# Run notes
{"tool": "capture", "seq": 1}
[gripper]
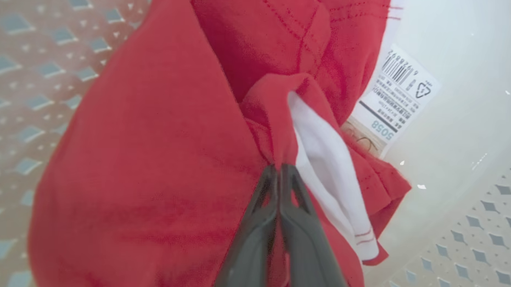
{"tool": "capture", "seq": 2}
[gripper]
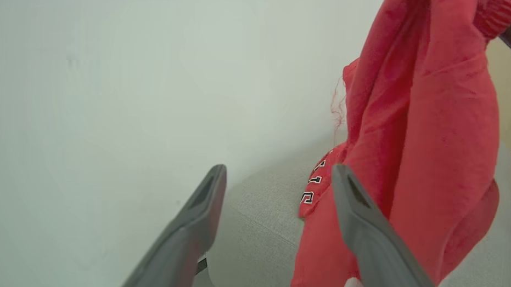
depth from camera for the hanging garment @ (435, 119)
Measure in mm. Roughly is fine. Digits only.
143
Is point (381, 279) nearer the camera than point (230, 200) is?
Yes
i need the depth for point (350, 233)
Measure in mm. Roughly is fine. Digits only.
86
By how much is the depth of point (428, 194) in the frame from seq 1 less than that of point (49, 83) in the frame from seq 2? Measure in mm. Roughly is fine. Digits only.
285
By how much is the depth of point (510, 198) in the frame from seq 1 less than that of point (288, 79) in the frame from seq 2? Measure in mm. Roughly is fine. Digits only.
718
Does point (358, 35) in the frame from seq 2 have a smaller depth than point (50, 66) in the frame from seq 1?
No
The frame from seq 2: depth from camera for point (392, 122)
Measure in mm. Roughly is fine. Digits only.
176
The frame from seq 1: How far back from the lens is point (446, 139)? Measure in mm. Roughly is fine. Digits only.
155
